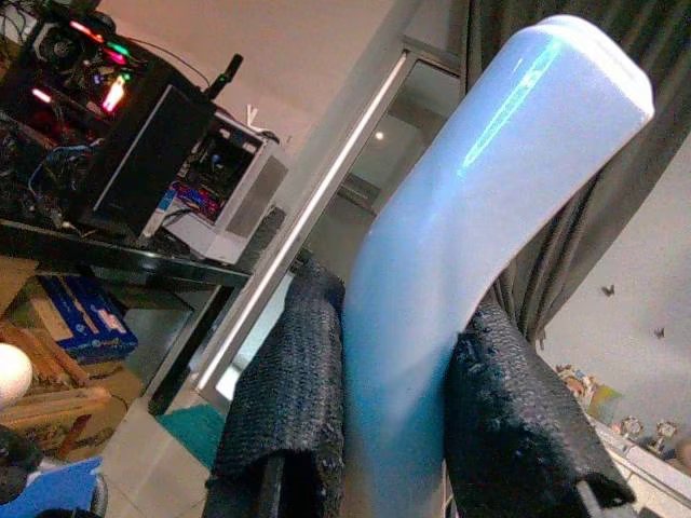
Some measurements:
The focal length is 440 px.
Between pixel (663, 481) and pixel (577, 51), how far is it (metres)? ~1.347 m
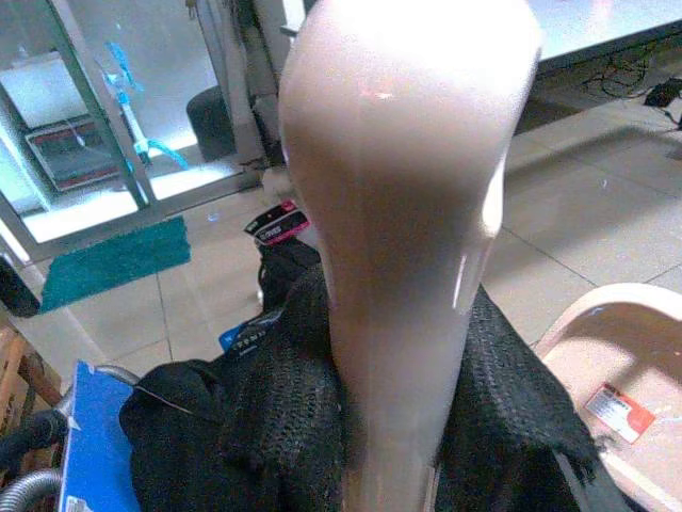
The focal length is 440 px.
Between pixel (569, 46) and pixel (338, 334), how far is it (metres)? ~0.595 m
